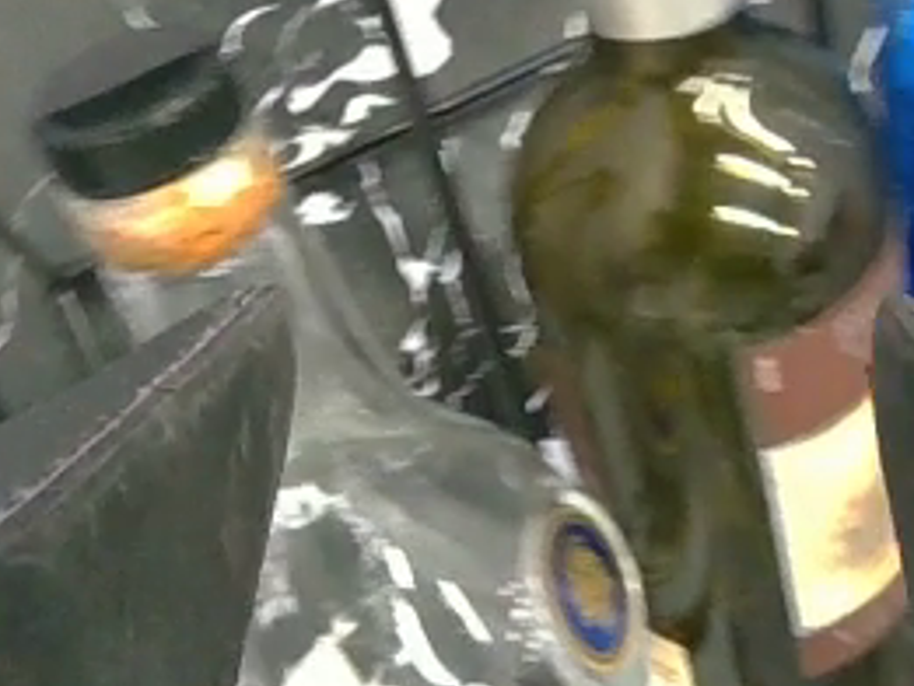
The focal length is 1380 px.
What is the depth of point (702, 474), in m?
0.258
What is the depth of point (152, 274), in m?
0.189
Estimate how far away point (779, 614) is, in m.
0.281
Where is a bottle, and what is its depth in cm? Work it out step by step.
Location: (705, 229)
Endpoints: (517, 232), (881, 160)
Apparent size = √((881 - 517)² + (232 - 160)²) = 371 px
Physical size ≈ 6.7 cm
Distance from the camera = focal length × physical size / apparent size = 1380 × 6.7 / 371 = 24.9 cm
